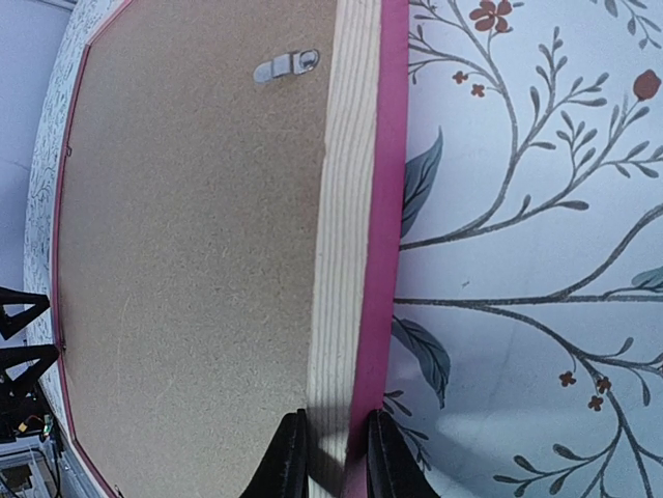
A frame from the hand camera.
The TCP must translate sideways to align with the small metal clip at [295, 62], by 1.4 cm to the left.
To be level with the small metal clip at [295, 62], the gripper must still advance 5.9 cm.
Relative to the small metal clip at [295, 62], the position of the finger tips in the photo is lower.
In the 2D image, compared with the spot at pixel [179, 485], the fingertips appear higher.
